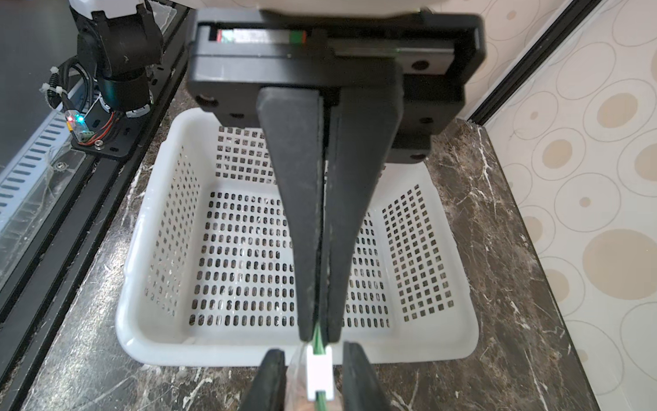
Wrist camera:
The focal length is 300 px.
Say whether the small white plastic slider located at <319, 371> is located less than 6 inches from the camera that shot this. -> Yes.
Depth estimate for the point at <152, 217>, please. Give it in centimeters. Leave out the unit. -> 26.5
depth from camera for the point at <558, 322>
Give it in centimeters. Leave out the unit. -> 52.5
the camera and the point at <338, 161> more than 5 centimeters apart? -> Yes.
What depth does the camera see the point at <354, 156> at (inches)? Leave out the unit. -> 3.7
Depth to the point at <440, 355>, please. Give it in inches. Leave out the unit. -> 11.8
